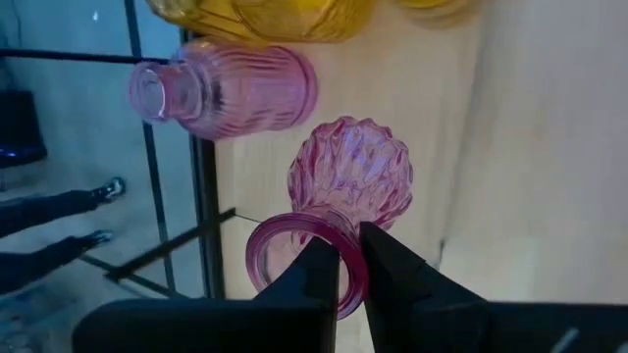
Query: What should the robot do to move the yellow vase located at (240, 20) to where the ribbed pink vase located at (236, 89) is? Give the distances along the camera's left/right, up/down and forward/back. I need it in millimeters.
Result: 4 left, then 37 down, then 9 forward
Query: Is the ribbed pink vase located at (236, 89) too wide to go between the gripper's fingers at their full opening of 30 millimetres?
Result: Yes.
